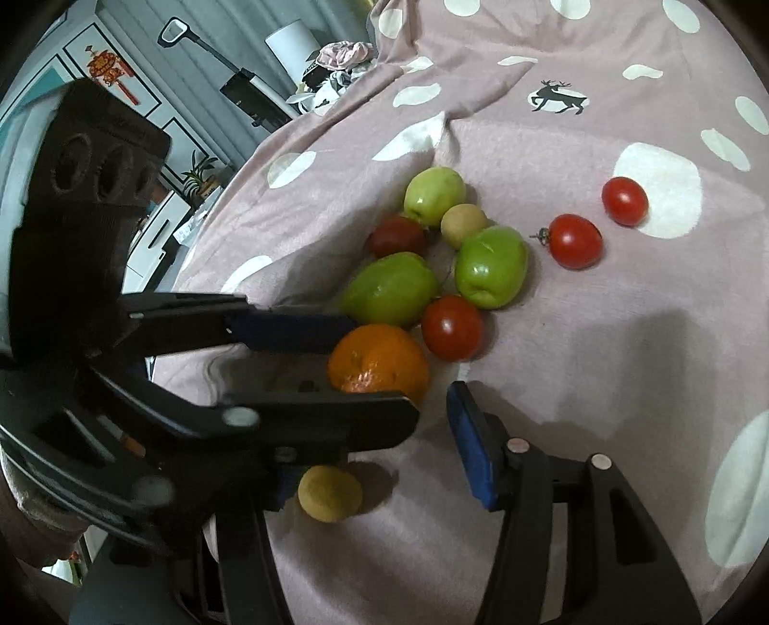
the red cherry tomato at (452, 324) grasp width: 24 mm
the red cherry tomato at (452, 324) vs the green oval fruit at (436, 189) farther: The green oval fruit
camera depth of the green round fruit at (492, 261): 109 mm
